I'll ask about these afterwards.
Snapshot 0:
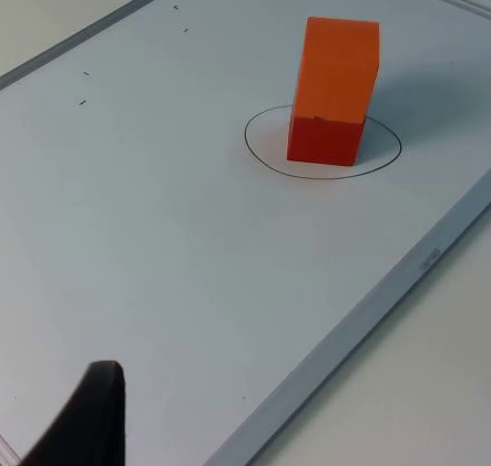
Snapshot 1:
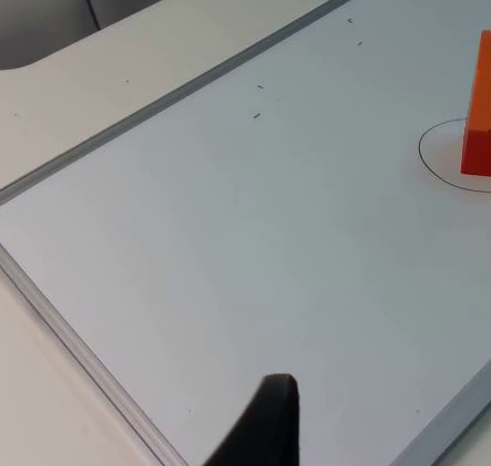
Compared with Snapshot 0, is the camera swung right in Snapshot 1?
No

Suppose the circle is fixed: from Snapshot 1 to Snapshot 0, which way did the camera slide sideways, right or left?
Right

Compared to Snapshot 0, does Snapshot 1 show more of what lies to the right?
No

